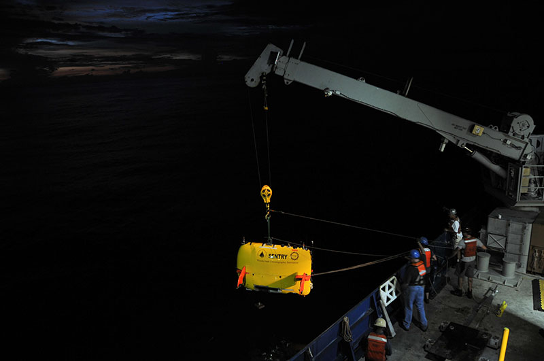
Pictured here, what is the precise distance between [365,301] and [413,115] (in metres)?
6.15

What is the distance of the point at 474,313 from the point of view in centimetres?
939

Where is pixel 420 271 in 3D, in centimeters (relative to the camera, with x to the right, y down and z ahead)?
(328, 201, 881)

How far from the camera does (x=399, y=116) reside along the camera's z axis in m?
12.5

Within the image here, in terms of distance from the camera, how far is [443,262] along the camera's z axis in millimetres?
11484

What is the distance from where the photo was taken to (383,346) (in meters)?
7.23

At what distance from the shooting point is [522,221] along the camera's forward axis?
11.2m

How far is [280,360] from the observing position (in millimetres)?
15039

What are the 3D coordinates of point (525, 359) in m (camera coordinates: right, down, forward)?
(5.00, 3.52, 7.85)

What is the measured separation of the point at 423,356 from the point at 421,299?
1188 mm

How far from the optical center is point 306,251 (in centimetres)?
997

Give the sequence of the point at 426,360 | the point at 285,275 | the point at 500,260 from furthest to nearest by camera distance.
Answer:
the point at 500,260, the point at 285,275, the point at 426,360

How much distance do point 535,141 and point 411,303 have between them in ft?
28.1

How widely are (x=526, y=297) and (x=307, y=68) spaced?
852 centimetres

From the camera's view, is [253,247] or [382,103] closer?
[253,247]

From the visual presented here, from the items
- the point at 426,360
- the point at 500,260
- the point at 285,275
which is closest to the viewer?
the point at 426,360

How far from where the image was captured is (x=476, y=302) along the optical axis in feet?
32.6

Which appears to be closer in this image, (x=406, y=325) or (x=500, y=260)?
(x=406, y=325)

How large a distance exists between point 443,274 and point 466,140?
14.0 ft

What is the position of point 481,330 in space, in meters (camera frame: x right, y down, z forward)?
(4.56, 3.28, 8.70)

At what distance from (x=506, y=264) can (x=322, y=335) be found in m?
6.01

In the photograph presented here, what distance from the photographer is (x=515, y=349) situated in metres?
8.14

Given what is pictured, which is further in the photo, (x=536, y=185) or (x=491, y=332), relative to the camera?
(x=536, y=185)
